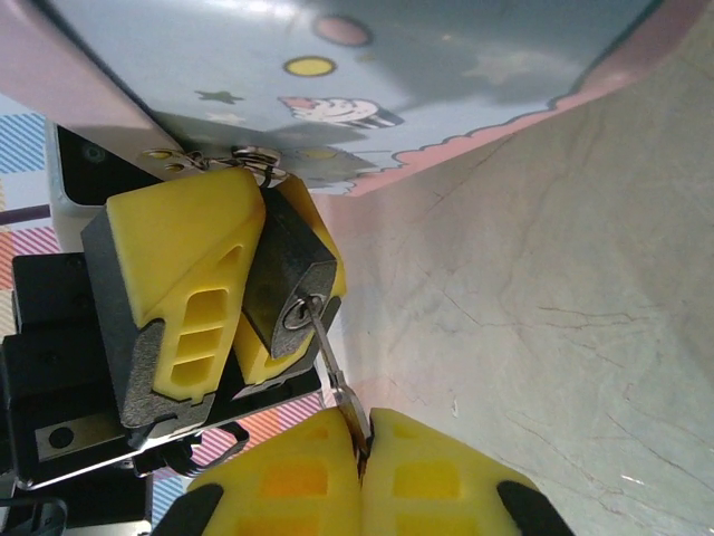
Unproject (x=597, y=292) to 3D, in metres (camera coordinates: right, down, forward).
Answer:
(0.057, 0.005, 0.101)

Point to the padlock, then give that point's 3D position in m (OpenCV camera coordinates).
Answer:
(285, 279), at (-0.015, 0.002, 0.097)

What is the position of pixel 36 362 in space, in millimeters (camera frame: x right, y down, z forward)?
(-90, 26, 124)

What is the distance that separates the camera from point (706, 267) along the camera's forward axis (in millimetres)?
76

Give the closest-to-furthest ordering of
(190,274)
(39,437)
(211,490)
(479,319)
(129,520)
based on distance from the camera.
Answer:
1. (211,490)
2. (190,274)
3. (39,437)
4. (479,319)
5. (129,520)

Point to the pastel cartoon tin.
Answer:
(368, 101)

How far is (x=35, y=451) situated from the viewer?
0.388 feet

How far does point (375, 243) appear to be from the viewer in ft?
0.884

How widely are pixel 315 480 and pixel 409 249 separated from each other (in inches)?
6.07

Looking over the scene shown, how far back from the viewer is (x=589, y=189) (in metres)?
0.098

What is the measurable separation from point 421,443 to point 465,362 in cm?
10.6

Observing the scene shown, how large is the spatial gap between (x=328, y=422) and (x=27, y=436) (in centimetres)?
9.3

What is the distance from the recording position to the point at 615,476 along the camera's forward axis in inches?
4.12

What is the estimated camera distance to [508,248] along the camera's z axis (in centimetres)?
13.3

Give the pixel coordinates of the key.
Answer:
[333,374]

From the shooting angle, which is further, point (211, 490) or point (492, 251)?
point (492, 251)

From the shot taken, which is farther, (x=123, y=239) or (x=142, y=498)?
(x=142, y=498)

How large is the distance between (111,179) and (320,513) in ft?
0.487

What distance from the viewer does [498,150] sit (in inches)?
5.10

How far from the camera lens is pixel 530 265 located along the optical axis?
0.124m
